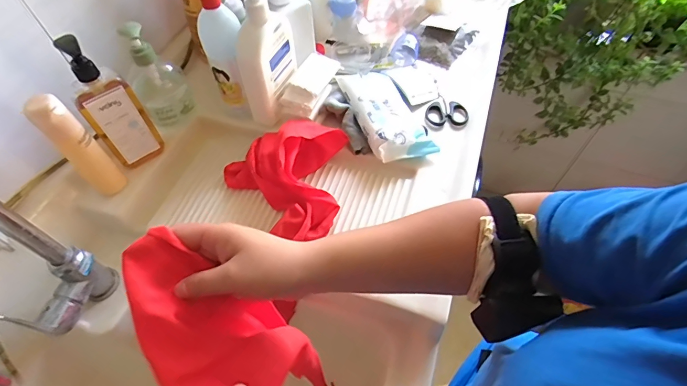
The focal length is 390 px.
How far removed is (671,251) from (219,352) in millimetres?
307

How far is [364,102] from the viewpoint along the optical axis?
0.626 meters

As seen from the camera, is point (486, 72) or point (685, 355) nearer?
point (685, 355)

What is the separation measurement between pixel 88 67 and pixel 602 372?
0.593m

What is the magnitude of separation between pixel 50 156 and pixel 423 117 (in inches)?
22.35

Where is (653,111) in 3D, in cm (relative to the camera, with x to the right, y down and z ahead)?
(91.6, -24.0, 116.9)

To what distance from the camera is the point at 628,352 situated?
0.219 m

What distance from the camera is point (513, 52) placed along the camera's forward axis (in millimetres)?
1014

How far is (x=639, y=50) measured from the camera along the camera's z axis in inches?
40.28

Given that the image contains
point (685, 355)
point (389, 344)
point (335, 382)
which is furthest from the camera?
point (335, 382)

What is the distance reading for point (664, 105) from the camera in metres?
1.143

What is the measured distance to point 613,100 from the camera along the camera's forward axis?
1.097m

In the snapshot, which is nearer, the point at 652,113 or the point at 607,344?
the point at 607,344

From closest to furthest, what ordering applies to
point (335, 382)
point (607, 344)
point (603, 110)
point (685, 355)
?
point (685, 355)
point (607, 344)
point (335, 382)
point (603, 110)

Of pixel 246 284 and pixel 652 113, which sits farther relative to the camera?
pixel 652 113

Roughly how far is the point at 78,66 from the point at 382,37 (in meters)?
0.534

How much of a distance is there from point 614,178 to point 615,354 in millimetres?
1480

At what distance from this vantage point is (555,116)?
3.526 feet

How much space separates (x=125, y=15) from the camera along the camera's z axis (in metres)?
0.621

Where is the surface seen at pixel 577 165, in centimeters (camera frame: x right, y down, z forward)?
(84.3, -10.0, 142.3)

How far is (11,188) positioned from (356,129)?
50.1cm

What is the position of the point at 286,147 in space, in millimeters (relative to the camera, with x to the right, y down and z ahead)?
(-81, -63, 549)

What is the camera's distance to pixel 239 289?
0.286 metres
